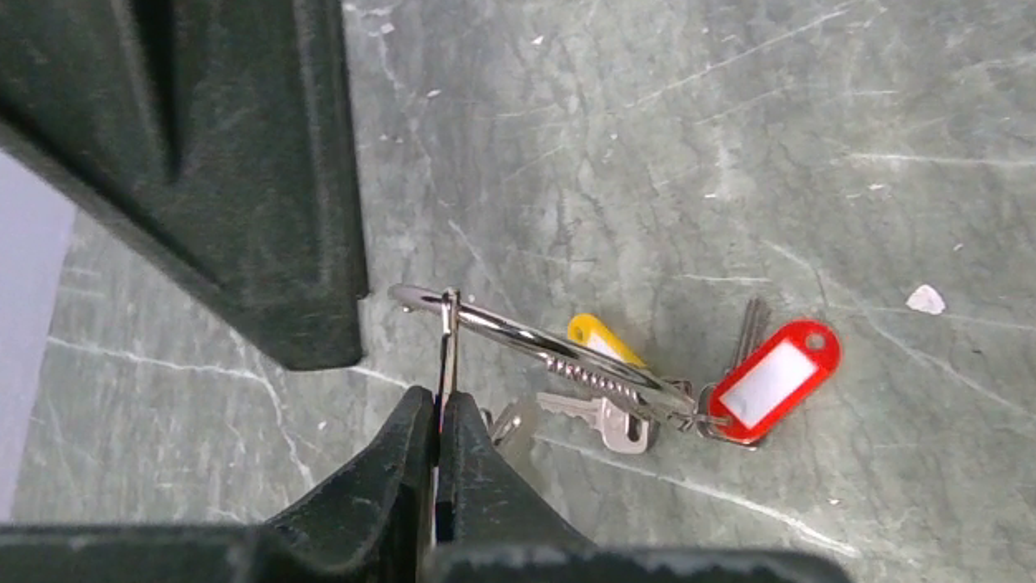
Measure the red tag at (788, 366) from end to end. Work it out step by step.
Physical size ~ 4.9 cm
Edge pixels: (717, 430), (830, 329)
Size in the image = sqrt((830 - 717)**2 + (430 - 329)**2) = 152 px
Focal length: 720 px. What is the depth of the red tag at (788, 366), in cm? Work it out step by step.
Depth = focal length * physical size / size in the image = 720 * 4.9 / 152 = 23.2 cm
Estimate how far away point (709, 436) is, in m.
0.245
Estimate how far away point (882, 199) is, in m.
0.237
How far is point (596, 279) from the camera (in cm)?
29.6
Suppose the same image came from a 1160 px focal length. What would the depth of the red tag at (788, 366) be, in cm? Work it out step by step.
Depth = focal length * physical size / size in the image = 1160 * 4.9 / 152 = 37.4 cm
